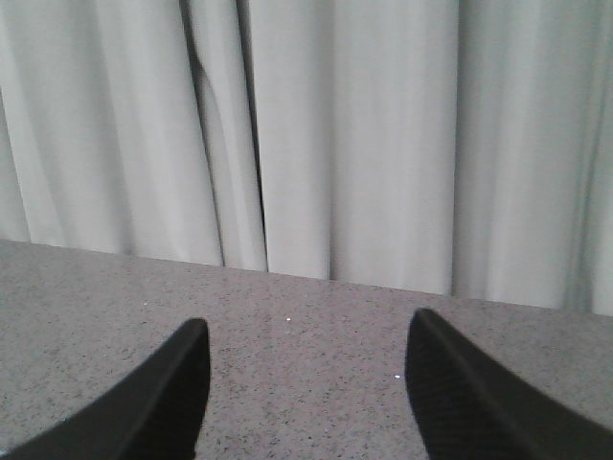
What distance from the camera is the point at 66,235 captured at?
31.00 inches

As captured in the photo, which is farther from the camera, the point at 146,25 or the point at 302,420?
the point at 146,25

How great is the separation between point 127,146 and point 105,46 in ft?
0.47

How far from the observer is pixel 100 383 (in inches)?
19.26

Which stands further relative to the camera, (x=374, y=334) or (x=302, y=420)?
(x=374, y=334)

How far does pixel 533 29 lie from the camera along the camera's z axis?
1.620 feet

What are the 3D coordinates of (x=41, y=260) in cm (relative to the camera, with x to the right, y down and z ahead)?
(-43.0, 6.4, 75.7)

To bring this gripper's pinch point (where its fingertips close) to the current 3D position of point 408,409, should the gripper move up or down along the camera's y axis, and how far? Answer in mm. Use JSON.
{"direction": "down", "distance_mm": 146}

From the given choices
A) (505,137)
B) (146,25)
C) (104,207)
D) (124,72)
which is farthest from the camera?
(104,207)

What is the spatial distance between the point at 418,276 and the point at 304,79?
0.30 m

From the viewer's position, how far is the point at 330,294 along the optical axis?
2.081ft

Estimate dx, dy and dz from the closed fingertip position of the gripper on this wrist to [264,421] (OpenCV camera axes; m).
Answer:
(-0.042, 0.153, 0.317)

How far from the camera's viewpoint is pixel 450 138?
0.56 meters

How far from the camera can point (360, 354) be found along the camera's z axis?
20.45 inches

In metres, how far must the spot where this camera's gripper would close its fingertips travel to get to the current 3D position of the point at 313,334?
0.45

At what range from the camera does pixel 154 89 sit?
25.48 inches

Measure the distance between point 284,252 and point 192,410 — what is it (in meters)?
0.58

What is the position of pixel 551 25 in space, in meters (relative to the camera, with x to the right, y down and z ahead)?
(0.248, -0.200, 0.487)

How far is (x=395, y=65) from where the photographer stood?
1.829 feet

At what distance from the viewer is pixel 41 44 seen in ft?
2.18

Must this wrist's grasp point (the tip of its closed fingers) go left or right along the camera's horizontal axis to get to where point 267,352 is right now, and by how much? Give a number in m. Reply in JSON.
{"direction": "left", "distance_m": 0.048}

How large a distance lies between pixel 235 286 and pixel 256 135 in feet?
0.70

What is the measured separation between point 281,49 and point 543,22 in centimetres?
28.8

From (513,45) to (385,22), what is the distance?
5.67 inches

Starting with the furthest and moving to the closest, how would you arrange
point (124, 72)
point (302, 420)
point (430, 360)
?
1. point (124, 72)
2. point (302, 420)
3. point (430, 360)

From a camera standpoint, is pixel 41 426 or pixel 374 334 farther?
pixel 374 334

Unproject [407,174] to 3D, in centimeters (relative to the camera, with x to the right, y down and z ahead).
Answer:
(12.1, -5.6, 58.5)
